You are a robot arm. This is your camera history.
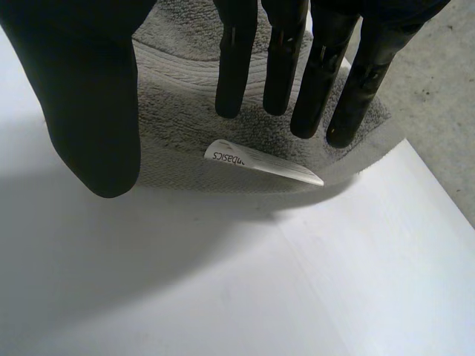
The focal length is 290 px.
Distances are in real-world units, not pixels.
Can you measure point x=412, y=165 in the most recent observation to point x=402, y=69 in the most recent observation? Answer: around 20.7cm
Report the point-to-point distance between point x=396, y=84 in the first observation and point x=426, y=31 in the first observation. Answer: around 10.4cm
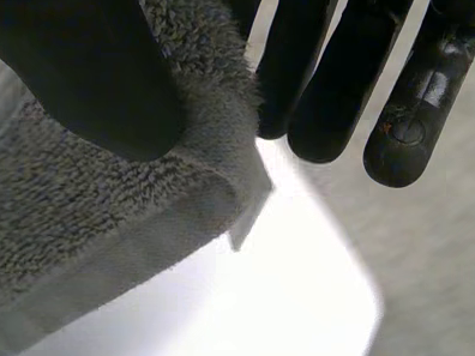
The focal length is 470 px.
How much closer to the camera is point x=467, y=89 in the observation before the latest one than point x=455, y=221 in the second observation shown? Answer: 13.0cm
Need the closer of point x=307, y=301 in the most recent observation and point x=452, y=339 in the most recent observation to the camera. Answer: point x=307, y=301 in the most recent observation
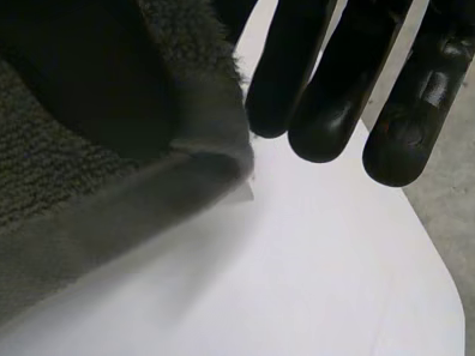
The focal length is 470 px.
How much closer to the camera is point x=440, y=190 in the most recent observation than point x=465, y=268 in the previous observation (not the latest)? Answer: 14.8cm
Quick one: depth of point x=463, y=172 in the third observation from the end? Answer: around 54.3cm
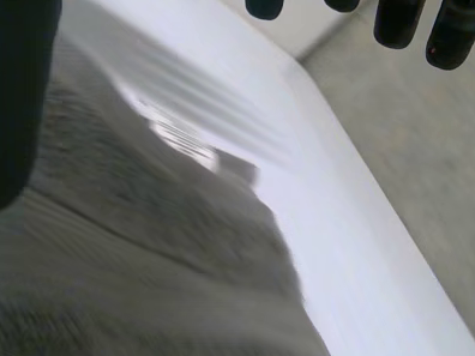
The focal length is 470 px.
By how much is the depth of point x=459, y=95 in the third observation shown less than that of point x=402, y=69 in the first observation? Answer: 10.5cm
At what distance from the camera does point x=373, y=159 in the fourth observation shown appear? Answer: around 74.2cm
